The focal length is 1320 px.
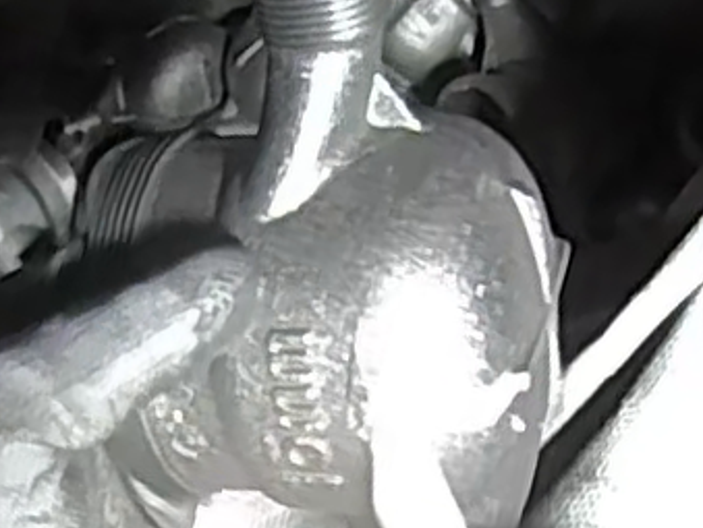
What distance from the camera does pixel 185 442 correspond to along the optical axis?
0.261 m

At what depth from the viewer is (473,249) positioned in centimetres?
24.1

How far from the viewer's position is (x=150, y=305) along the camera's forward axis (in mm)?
228

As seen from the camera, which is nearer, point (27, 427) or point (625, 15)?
point (27, 427)

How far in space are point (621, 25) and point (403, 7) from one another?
0.435 ft

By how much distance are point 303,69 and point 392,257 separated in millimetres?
39

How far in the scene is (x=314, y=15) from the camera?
0.787ft

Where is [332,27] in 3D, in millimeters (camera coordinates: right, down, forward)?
(-3, -43, 240)

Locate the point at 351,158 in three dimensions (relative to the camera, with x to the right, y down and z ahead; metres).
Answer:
(0.000, -0.020, 0.248)

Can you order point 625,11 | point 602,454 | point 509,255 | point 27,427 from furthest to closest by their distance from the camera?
point 625,11 > point 602,454 > point 509,255 > point 27,427

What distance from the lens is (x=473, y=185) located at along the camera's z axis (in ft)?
0.806

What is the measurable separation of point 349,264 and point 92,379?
50 millimetres

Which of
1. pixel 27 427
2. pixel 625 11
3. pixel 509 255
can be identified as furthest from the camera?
pixel 625 11

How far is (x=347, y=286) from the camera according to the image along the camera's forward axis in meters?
0.235

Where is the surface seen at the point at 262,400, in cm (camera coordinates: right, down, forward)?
(-1.6, 2.5, 24.3)

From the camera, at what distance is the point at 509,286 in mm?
245

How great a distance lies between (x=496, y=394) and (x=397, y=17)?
1.933 ft

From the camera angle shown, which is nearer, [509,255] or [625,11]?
[509,255]

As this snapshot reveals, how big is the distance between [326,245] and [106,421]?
5.0 centimetres

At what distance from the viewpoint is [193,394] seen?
0.254 meters

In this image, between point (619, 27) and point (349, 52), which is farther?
point (619, 27)

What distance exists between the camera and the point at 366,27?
0.243 metres

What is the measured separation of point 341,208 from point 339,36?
0.103 feet
